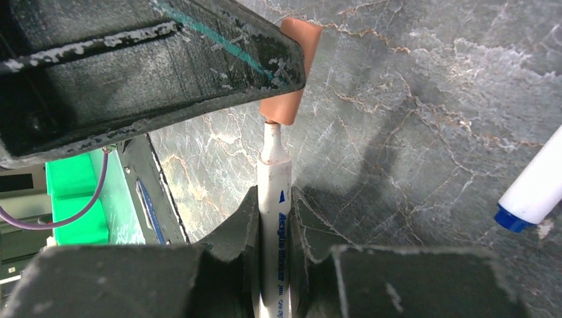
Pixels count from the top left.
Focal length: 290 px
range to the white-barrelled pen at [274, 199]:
10.3 cm
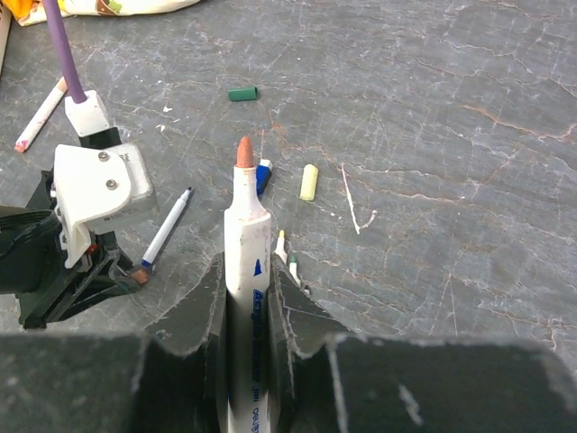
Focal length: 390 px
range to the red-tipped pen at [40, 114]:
45.5 cm
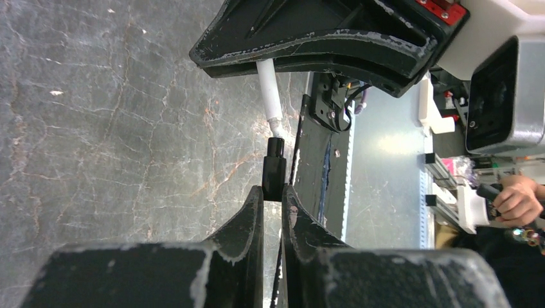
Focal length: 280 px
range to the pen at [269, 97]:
15.0 cm
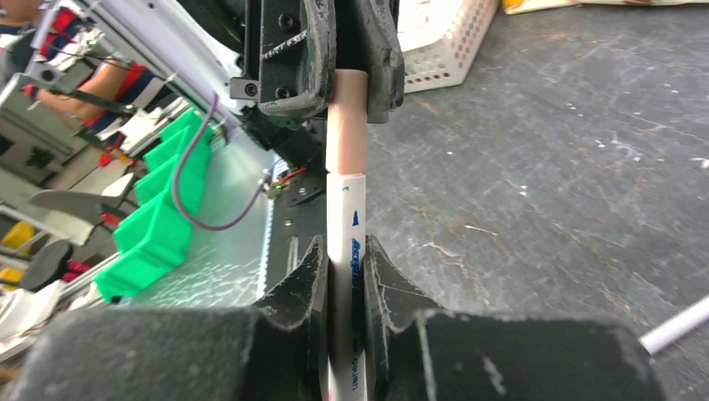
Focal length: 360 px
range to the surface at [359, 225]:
11.4 cm
